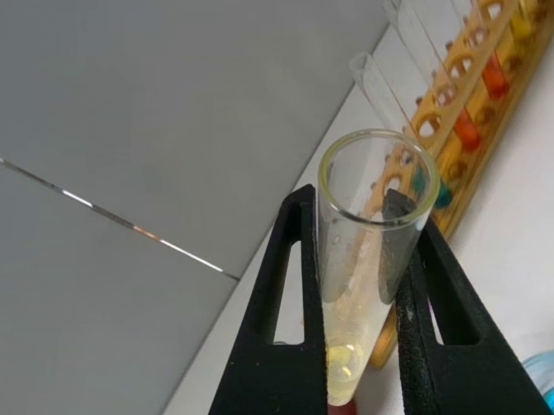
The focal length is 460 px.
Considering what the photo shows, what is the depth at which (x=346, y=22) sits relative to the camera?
0.547m

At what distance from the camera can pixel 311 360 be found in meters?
0.078

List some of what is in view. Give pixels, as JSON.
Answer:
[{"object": "tube", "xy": [359, 286]}]

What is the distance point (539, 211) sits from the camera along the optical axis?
36.2 centimetres

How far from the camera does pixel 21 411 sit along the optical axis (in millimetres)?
439

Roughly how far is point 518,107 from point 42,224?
1.434ft

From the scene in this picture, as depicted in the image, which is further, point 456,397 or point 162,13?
point 162,13

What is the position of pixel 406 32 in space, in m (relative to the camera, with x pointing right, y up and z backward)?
(0.159, 0.213, -0.557)

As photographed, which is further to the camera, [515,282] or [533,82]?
[533,82]

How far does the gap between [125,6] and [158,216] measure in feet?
0.627

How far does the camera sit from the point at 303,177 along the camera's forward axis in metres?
0.567

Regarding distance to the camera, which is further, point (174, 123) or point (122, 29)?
point (174, 123)

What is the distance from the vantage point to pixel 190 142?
0.468 metres

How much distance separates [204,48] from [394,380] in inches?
13.67

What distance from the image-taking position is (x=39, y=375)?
1.444ft

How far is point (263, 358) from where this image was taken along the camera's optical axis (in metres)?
0.079

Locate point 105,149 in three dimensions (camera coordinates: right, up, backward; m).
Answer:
(-0.149, 0.051, -0.420)

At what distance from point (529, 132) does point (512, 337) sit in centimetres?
18.4
